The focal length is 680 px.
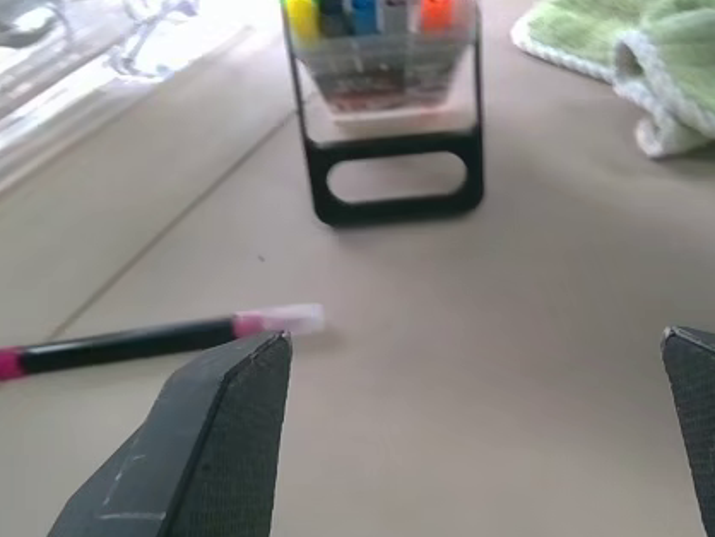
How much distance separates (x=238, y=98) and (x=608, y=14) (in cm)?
23.1

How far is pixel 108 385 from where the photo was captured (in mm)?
251

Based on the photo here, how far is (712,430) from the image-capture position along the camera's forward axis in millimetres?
83

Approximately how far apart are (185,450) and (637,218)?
260mm

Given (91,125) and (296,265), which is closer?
(296,265)

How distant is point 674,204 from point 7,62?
32.1 centimetres

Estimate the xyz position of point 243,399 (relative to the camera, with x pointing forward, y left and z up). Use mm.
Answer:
(79, 13, -15)

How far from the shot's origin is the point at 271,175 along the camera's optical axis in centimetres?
34.5

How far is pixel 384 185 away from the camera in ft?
1.04

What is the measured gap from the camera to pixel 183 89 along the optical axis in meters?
0.42

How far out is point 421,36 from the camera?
24.8 cm

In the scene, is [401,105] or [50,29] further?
[50,29]

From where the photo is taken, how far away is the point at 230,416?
7.4 cm

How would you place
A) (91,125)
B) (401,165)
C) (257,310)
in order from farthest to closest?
(91,125) > (401,165) > (257,310)

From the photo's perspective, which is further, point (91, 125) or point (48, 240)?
point (91, 125)

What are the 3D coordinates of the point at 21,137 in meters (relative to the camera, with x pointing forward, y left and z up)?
(0.367, 0.172, 0.067)

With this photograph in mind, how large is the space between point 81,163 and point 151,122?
48mm

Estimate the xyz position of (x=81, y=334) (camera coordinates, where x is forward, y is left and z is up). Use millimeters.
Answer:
(274, 109, -27)

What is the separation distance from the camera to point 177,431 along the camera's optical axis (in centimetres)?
6.9

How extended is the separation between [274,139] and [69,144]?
11.4 centimetres

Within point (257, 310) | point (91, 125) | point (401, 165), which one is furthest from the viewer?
point (91, 125)

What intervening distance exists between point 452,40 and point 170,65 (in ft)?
0.80

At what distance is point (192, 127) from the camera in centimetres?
39.0
